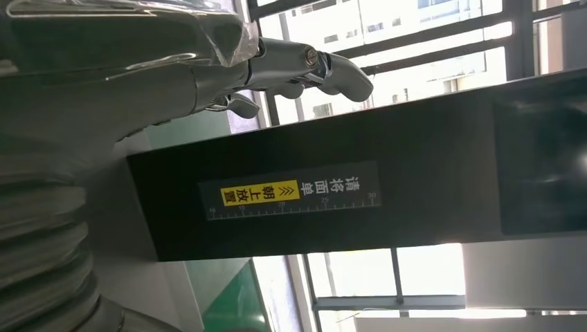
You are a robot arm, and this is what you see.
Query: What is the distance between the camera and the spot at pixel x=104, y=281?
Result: 0.338 metres
